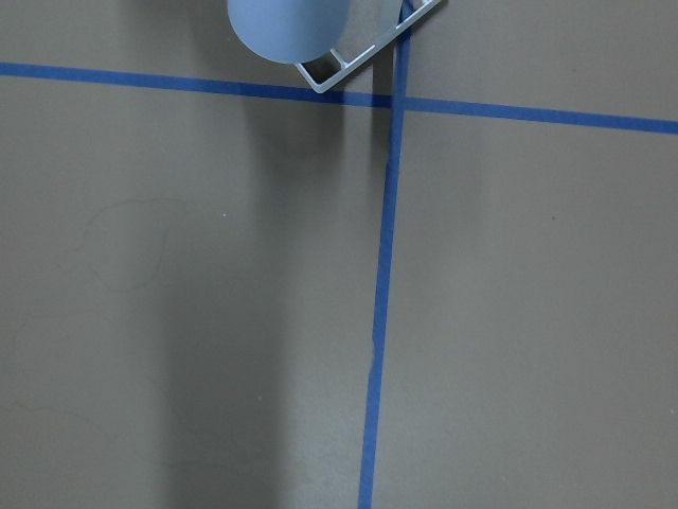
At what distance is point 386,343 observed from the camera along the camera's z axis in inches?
14.87

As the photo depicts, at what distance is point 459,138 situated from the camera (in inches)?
15.08

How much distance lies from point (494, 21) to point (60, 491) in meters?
0.499

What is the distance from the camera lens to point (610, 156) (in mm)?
383

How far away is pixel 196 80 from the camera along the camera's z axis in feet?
1.254

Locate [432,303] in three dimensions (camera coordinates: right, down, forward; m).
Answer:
(0.073, 0.040, 0.380)

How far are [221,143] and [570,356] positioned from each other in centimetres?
32.0

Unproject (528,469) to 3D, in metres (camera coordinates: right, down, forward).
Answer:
(0.145, 0.166, 0.374)

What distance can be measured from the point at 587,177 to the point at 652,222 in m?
0.061

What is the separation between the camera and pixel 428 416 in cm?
37.8

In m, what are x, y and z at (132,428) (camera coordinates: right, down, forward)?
(-0.161, 0.137, 0.380)

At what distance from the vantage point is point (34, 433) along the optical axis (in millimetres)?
380

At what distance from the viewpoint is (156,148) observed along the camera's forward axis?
391 mm

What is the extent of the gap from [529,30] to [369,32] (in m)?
0.129

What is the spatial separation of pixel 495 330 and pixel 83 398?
12.81 inches

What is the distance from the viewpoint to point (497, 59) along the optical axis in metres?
0.383

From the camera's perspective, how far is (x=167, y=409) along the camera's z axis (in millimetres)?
380

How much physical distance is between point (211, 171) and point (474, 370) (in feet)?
0.849
